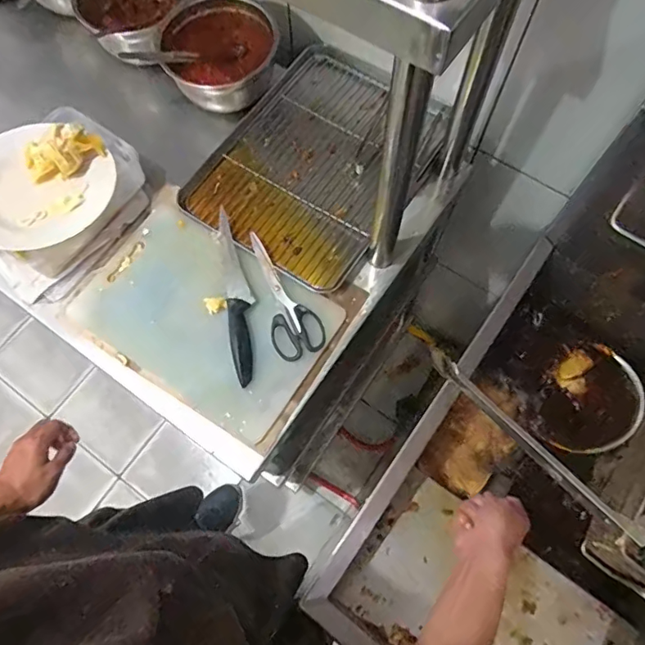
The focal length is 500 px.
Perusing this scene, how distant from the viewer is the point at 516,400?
78.8cm

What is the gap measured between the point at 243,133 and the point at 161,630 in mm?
743

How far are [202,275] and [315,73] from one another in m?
0.43

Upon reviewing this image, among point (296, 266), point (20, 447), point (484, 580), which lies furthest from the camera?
point (296, 266)

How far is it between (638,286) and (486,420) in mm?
319

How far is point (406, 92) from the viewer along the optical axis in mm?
442

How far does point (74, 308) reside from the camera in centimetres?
73.8

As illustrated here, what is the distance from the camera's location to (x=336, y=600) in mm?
639

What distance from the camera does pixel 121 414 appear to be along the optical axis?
4.859 ft

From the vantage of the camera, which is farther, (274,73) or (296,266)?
(274,73)

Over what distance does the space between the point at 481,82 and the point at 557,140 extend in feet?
0.82

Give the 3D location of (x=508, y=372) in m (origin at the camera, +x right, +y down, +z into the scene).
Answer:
(0.299, 0.081, 0.797)

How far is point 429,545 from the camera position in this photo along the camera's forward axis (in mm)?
673

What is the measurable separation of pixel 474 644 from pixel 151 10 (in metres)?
1.10

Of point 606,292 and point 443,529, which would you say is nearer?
point 443,529

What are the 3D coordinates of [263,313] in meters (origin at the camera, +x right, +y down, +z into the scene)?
(-0.085, -0.013, 0.709)

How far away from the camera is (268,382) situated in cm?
68.4

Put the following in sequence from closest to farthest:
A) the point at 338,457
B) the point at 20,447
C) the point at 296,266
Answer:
the point at 20,447
the point at 296,266
the point at 338,457

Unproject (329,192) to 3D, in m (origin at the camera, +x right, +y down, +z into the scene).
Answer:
(0.011, -0.210, 0.802)

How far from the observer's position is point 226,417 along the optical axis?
67.2 cm

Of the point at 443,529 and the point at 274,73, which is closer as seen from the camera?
the point at 443,529

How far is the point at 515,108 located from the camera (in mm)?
766

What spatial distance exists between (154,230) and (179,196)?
0.224 ft
